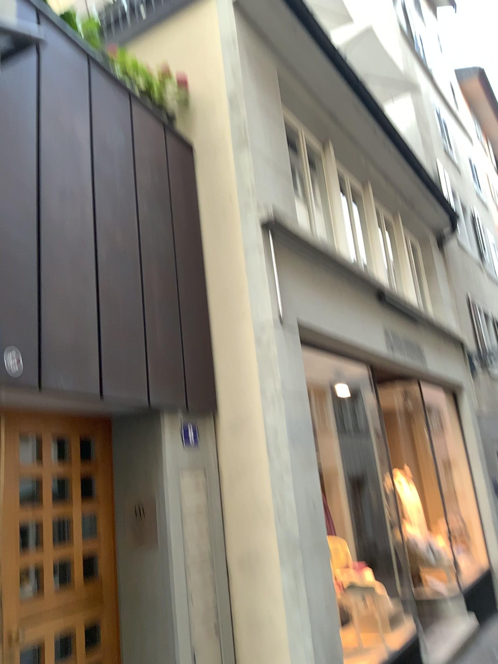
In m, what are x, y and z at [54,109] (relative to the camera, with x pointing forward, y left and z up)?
(3.16, 1.11, 1.26)

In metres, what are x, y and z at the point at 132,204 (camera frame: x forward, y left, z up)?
(3.67, 0.78, 0.83)

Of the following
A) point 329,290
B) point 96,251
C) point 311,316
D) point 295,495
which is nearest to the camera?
point 96,251

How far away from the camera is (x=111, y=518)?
352 centimetres

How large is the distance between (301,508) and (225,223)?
2.23 m

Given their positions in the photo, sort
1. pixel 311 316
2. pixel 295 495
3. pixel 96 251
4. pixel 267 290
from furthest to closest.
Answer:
pixel 311 316, pixel 267 290, pixel 295 495, pixel 96 251

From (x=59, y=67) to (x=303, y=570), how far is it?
3.45 metres

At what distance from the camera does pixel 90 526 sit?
11.2 ft

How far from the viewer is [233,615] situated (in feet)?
12.3

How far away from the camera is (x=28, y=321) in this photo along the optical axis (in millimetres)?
2631

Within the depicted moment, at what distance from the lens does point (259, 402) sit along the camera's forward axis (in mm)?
3959

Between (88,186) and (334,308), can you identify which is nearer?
(88,186)

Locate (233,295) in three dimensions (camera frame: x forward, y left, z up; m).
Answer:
(4.27, 0.13, 0.26)

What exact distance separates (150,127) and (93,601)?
127 inches

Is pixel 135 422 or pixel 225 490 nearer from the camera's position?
pixel 135 422

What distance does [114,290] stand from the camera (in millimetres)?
3295

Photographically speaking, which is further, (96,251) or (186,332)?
(186,332)

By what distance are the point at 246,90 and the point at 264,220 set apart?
130 centimetres

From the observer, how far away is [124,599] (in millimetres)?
3373

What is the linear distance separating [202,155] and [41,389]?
2.73 meters

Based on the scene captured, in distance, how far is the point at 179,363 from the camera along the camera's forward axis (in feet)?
12.4

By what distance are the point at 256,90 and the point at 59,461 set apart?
356 cm

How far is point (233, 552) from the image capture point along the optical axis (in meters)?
3.86
